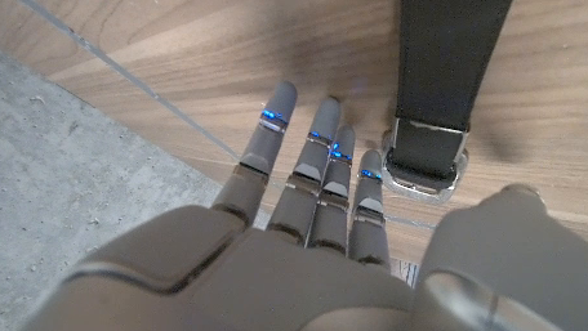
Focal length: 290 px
does the camera sit more than 0.074 meters from the point at column 441, row 173
Reply YES or NO.
YES.
Estimate the distance from the camera to the black belt at pixel column 459, row 21. I need it in m. Leave out the unit.
0.091
Please estimate how far the point at column 382, row 132 lies from the black belt at pixel column 459, row 21. I need it in m. Leave out the unit.
0.090
